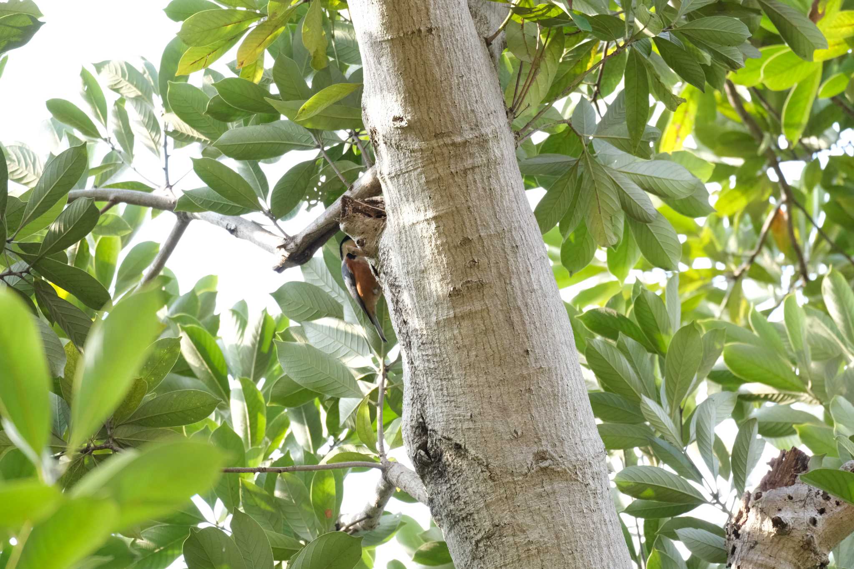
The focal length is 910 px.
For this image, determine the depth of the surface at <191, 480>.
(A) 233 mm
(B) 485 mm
(B) 485 mm
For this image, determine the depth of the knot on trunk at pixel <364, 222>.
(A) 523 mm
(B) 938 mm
(B) 938 mm
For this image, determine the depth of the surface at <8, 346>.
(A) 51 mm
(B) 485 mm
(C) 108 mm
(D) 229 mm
(B) 485 mm
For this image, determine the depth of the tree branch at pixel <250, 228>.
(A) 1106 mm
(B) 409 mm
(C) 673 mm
(A) 1106 mm
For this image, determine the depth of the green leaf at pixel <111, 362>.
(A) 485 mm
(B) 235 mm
(A) 485 mm
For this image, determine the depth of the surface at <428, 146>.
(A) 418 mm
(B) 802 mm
(B) 802 mm
